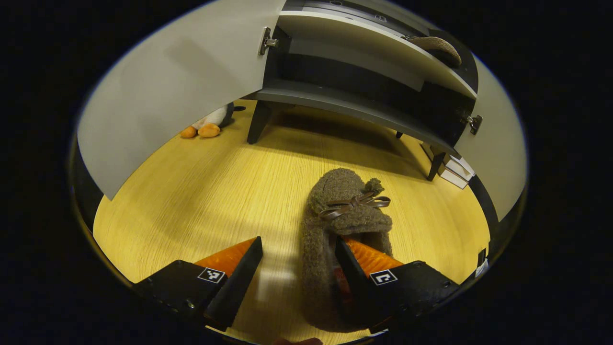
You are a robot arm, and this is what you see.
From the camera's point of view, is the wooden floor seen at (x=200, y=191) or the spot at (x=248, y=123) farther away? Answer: the spot at (x=248, y=123)
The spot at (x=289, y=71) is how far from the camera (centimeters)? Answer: around 32.6 centimeters
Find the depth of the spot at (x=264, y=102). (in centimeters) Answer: around 21.6 centimeters
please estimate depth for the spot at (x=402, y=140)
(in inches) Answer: around 17.1 inches
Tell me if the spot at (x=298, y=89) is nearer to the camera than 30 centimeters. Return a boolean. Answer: true
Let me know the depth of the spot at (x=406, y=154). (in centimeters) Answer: around 36.1 centimeters
